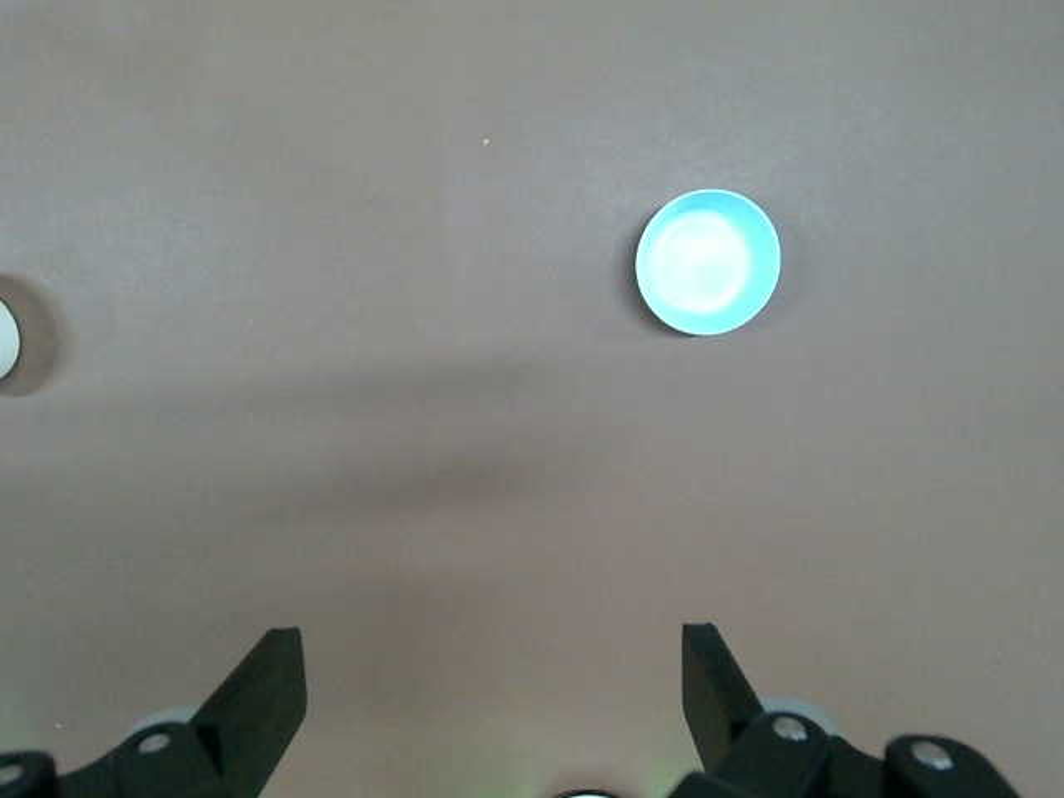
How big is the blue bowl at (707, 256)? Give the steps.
Real size ~ 12.4 cm
Opposite edges: (707, 190), (707, 334)
Apparent size = 334 - 190 = 144 px
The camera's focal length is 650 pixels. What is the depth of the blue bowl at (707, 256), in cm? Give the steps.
Depth = focal length * real size / apparent size = 650 * 12.4 / 144 = 56.0 cm
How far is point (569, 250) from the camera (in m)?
0.58
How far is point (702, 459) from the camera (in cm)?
61.3
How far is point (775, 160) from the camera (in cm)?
55.6
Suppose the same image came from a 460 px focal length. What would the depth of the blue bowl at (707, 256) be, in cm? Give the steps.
Depth = focal length * real size / apparent size = 460 * 12.4 / 144 = 39.6 cm
